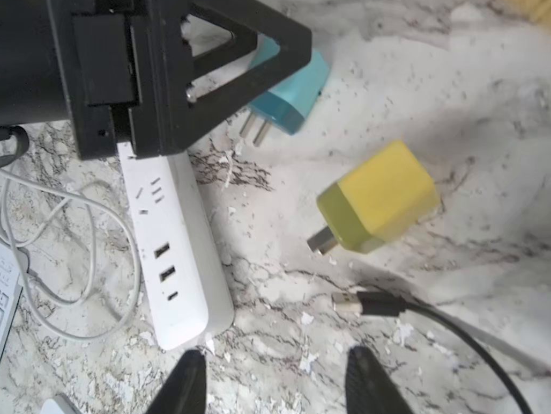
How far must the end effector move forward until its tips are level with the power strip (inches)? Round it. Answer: approximately 4 inches
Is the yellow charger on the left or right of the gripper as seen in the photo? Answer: right
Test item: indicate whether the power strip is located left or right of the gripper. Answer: left
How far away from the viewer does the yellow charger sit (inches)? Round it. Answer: approximately 6 inches
